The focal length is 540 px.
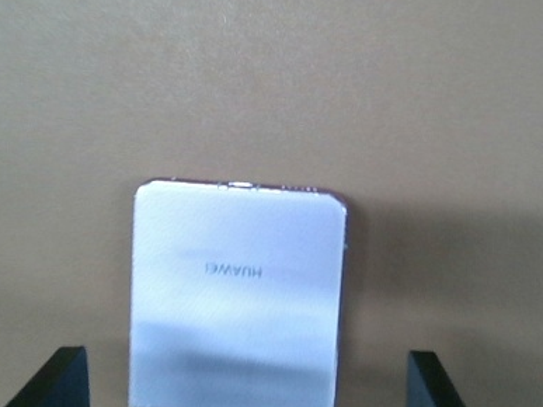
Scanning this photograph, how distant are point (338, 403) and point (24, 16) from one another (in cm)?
18.7

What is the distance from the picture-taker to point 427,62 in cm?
18.8

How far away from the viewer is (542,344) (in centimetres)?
19.7

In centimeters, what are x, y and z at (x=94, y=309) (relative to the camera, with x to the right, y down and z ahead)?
(-6.8, 4.0, 21.3)

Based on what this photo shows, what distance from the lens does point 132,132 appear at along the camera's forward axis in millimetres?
202

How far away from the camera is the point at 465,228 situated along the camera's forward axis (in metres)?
0.194

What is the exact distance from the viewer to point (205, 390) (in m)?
0.199

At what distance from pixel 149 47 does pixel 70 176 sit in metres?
0.057

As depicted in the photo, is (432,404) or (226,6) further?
(226,6)

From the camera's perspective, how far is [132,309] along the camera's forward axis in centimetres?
19.5

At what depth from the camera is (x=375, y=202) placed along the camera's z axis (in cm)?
19.6

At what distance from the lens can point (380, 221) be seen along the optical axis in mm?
197

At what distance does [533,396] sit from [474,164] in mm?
88

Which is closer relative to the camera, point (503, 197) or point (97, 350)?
point (503, 197)

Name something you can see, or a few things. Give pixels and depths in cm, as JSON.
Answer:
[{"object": "pale lavender phone", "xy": [237, 305], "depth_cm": 19.2}]

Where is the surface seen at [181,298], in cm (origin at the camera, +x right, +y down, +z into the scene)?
(-3.1, 3.3, 19.3)

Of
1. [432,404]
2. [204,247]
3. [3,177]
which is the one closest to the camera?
[432,404]

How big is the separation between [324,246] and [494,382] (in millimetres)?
84
